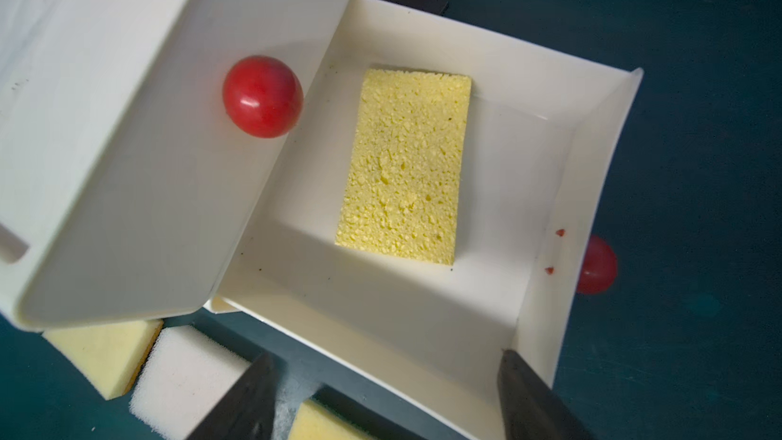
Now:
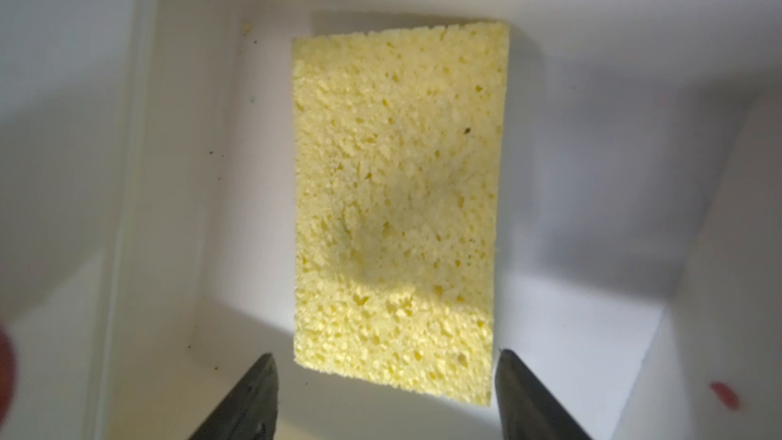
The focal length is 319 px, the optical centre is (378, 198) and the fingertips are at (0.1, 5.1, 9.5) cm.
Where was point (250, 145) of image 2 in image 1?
[321, 126]
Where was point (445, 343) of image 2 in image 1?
[430, 228]
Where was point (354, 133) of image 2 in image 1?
[392, 115]
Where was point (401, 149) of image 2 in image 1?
[415, 125]
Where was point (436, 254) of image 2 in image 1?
[429, 178]
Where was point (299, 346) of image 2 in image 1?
[339, 232]
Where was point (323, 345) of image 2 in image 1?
[355, 231]
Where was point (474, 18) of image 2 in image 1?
[455, 73]
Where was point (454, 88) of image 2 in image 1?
[444, 100]
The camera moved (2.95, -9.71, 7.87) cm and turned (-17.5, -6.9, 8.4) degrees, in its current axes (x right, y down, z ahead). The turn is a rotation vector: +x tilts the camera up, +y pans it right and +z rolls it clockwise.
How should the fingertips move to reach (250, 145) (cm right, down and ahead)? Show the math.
Match in image 1: (321, 126)
Lens distortion: small
With the camera's turn undone = (321, 126) rotated by (17.5, 6.9, -8.4) degrees = (337, 23)
Shift in y = 23 − 145 = -122 px
Pixels from centre = 23 − 198 = -175 px
Depth = (focal length × move down − pixels from centre × move ahead) / shift = (319 × (-9.71) − (-175) × 7.87) / (-122) = (-3097.49 − (-1377.25)) / (-122) = -1720.24 / (-122) = 14.1 cm
Right of the camera = (x − centre x) × depth / focal length = (250 − 378) × 14.1 / 319 = -5.7 cm
Down from the camera = (y − centre y) × depth / focal length = (145 − 198) × 14.1 / 319 = -2.3 cm
From the fingertips = (right, down, depth) − fingertips = (-5.7, -2.3, 14.1) − (0.1, 5.1, 9.5) = (-5.8, -7.4, 4.6) cm
Between the fingers? no
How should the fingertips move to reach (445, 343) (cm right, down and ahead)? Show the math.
Match in image 1: (430, 228)
Lens distortion: small
With the camera's turn undone = (430, 228) rotated by (17.5, 6.9, -8.4) degrees = (469, 118)
Shift in y = 118 − 343 = -225 px
Pixels from centre = 118 − 198 = -80 px
Depth = (focal length × move down − pixels from centre × move ahead) / shift = (319 × (-9.71) − (-80) × 7.87) / (-225) = (-3097.49 − (-629.6)) / (-225) = -2467.89 / (-225) = 11.0 cm
Right of the camera ≈ 2.3 cm
Down from the camera ≈ 4.7 cm
From the fingertips = (right, down, depth) − fingertips = (2.3, 4.7, 11.0) − (0.1, 5.1, 9.5) = (2.2, -0.4, 1.5) cm
Between the fingers? no
